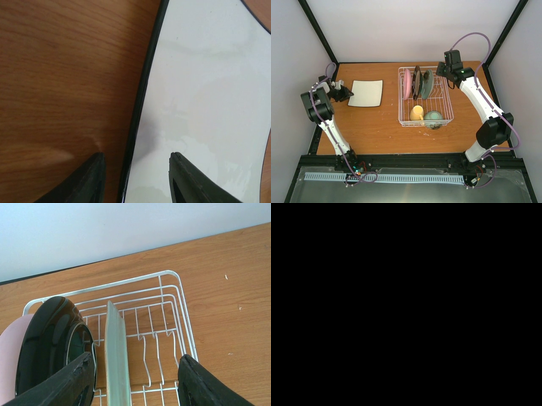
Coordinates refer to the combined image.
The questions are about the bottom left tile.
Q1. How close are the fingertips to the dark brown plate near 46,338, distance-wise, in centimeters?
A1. 14.2 centimetres

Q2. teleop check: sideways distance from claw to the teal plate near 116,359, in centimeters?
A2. 2.4 centimetres left

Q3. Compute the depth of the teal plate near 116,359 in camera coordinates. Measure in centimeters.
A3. 18.8 centimetres

